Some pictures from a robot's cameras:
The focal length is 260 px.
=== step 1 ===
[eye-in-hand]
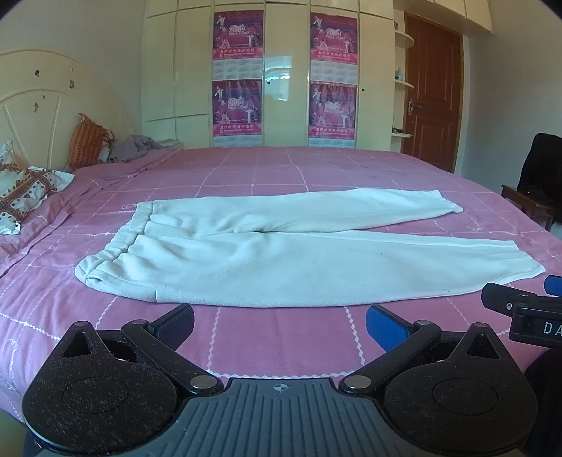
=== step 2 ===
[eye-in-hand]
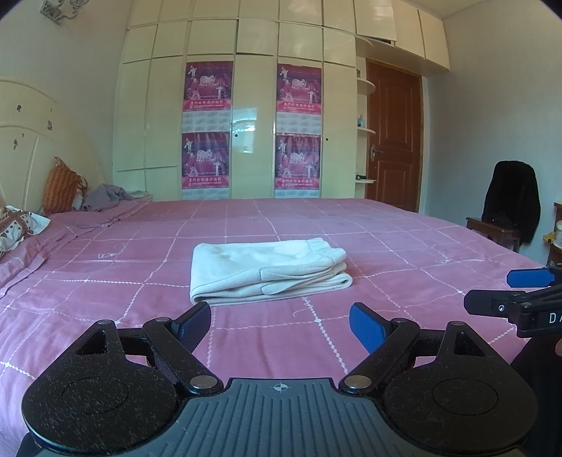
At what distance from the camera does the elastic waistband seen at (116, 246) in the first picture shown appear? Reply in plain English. The camera is 407 mm from the elastic waistband seen at (116, 246) in the first picture shown.
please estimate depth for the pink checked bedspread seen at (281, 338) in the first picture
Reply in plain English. 266 mm or so.
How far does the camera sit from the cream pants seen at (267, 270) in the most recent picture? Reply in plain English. Somewhere near 437 mm.
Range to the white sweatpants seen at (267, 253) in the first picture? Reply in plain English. I'd estimate 417 mm.
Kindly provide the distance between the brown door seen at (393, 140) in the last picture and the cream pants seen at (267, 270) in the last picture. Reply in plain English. Straight line: 2974 mm.
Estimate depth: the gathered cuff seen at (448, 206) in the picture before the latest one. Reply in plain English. The camera is 648 mm from the gathered cuff seen at (448, 206) in the picture before the latest one.
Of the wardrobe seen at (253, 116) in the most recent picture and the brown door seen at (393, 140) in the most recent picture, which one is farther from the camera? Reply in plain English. The brown door is farther.
